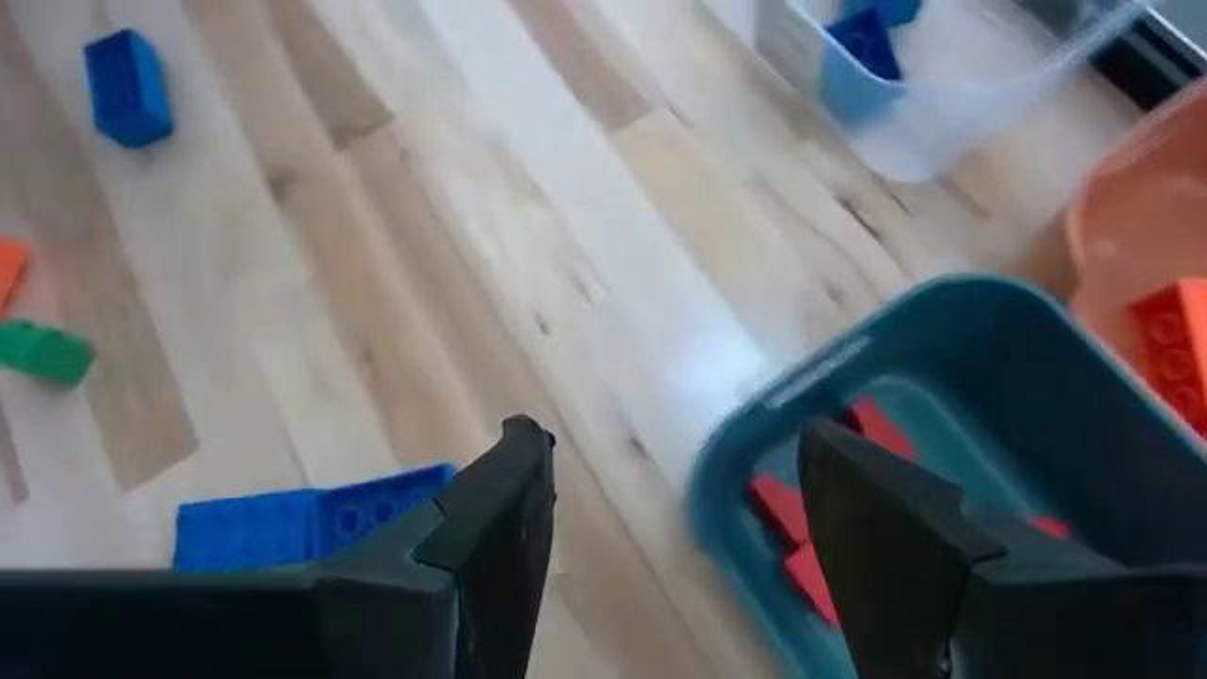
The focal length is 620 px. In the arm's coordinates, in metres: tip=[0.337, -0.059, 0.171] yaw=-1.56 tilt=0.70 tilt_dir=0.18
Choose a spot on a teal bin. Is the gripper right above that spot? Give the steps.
Teal bin: at (981, 340)
Spot straight below the gripper: (689, 499)
Gap right in the picture ≈ 0.113 m
Gap up in the picture ≈ 0.060 m
Picture right, in the arm's axes = (cos(yaw), sin(yaw)) = (cos(-1.56), sin(-1.56)) = (0.011, -1.000)
Picture up, in the arm's axes = (-sin(yaw), cos(yaw)) = (1.000, 0.011)
Move = gap right · picture right + gap up · picture up = 0.113 · (0.011, -1.000) + 0.060 · (1.000, 0.011) = (0.061, -0.112) m
Target = tip + move = (0.337, -0.059) + (0.061, -0.112) = (0.398, -0.171) m
Distance to move = √(0.061² + (-0.112)²) = 0.128 m
Lined up (within 0.02 m)? 0.128 ≥ 0.02, so no
